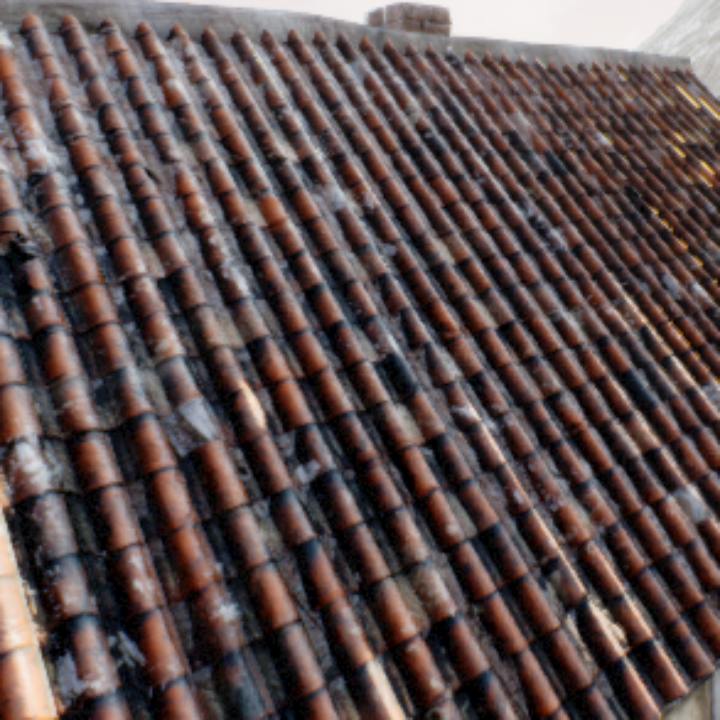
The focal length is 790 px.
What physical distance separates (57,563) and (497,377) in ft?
6.59

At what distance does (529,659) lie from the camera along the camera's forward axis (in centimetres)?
300

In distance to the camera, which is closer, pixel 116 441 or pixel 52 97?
pixel 116 441

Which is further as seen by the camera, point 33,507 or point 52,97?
point 52,97

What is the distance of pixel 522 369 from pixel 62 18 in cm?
304

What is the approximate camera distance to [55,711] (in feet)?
8.32

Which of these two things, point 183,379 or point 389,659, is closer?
point 389,659

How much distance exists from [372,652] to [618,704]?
99cm

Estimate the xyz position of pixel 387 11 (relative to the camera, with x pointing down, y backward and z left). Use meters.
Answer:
(-2.81, -6.05, -0.21)

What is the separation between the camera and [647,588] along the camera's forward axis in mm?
3371

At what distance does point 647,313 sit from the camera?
15.0 ft

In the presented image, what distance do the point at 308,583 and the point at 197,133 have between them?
7.64 feet

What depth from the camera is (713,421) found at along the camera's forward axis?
416 cm

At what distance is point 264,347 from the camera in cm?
344

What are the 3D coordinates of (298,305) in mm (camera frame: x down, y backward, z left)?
(-264, -3650, 258)

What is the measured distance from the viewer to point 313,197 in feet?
13.7

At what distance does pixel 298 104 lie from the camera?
15.1 ft

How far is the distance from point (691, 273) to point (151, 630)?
3967mm

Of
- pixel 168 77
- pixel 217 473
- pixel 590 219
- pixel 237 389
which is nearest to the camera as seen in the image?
pixel 217 473

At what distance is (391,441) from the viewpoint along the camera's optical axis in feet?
11.2

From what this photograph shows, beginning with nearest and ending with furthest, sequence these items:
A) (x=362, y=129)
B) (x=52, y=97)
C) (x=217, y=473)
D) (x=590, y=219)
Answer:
(x=217, y=473), (x=52, y=97), (x=362, y=129), (x=590, y=219)

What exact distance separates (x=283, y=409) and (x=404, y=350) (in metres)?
0.71

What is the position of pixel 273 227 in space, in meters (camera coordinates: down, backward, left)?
(-0.67, -3.92, 0.40)
